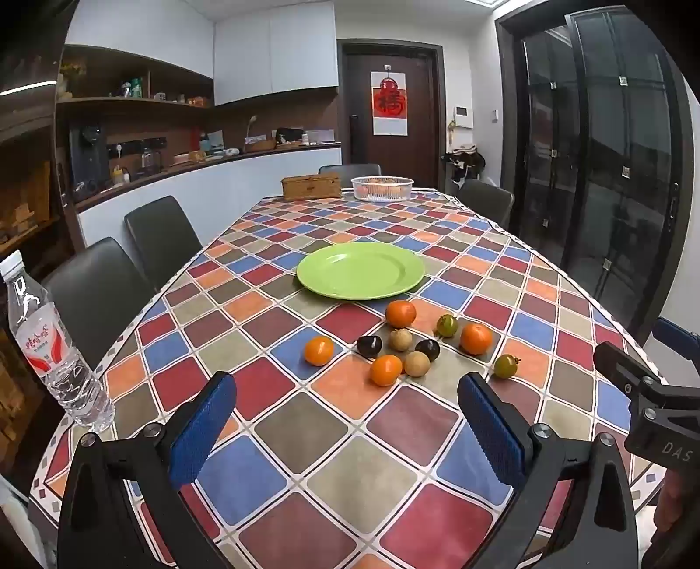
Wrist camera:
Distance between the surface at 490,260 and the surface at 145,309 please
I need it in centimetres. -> 70.6 cm.
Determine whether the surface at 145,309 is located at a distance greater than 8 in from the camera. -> Yes.
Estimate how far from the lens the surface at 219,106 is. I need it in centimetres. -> 160.6 cm.
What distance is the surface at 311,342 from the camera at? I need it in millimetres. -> 291 mm.
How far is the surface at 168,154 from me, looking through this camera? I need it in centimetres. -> 148.4 cm.
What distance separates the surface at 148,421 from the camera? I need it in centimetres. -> 21.4 cm.
